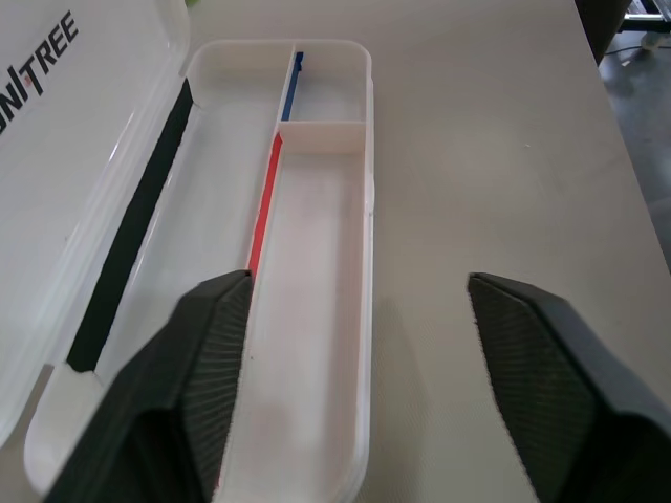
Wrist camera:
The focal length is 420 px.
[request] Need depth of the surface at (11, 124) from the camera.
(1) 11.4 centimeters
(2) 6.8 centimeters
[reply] 1
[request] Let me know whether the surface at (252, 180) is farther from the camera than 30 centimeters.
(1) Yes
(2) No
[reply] 2
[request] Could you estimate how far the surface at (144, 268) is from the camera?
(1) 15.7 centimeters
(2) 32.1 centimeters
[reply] 1
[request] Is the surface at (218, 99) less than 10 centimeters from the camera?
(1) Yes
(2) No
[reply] 2
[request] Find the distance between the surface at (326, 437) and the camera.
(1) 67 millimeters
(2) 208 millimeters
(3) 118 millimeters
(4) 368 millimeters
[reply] 3
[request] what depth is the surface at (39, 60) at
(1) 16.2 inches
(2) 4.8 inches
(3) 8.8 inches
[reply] 2
